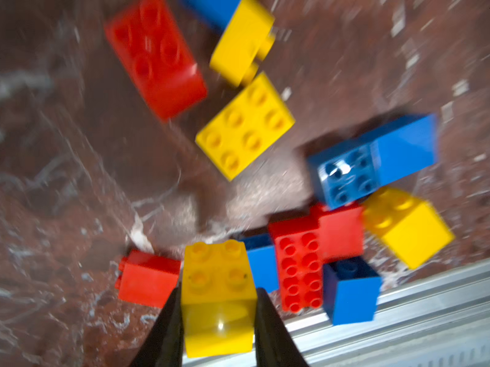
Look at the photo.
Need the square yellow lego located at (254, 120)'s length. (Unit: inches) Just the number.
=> 2.0
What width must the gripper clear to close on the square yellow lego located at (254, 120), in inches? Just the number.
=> 1.3
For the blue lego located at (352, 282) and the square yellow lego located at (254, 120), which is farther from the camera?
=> blue lego
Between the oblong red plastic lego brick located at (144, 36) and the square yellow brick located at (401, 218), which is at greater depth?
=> square yellow brick
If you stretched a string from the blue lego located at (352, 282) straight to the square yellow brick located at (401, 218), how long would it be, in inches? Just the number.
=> 2.0
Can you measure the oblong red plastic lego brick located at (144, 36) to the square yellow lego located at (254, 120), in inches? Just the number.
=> 2.6
